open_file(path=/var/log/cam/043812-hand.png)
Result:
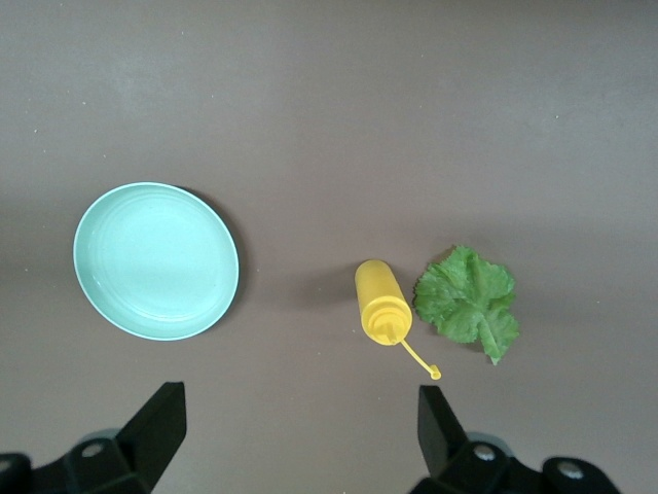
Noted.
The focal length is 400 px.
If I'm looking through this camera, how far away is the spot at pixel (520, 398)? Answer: 54.9 cm
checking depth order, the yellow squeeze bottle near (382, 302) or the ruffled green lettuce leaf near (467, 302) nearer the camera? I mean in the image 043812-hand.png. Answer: the yellow squeeze bottle
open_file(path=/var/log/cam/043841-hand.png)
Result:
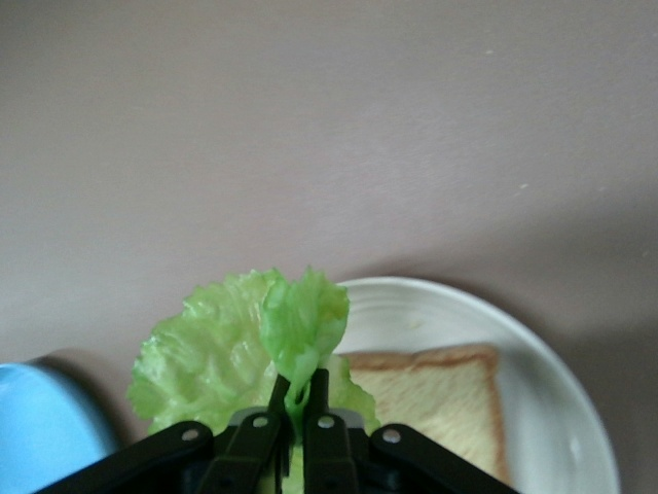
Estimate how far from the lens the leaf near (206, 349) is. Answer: 15.0 cm
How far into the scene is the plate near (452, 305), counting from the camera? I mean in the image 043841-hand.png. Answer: 19.4 cm
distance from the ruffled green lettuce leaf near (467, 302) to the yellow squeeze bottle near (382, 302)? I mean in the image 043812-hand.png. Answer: 18.3 cm
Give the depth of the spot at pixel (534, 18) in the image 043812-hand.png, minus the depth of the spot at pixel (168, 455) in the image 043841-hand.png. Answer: 32.7 cm
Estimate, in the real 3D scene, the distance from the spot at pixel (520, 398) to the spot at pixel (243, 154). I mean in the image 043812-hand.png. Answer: 49.3 cm
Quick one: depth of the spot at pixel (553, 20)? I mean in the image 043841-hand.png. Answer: 18.1 cm
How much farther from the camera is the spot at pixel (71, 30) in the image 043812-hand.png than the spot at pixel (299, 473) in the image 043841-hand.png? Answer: 30.7 cm
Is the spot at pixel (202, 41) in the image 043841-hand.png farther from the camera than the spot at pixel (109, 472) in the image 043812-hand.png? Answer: yep
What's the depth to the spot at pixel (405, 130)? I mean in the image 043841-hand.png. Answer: 21.3 cm
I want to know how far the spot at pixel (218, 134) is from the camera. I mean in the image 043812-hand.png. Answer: 46.0 cm
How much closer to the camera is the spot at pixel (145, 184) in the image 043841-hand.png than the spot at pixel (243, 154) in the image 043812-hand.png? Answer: 17.6 cm
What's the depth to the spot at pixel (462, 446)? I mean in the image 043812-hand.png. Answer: 11.1 cm
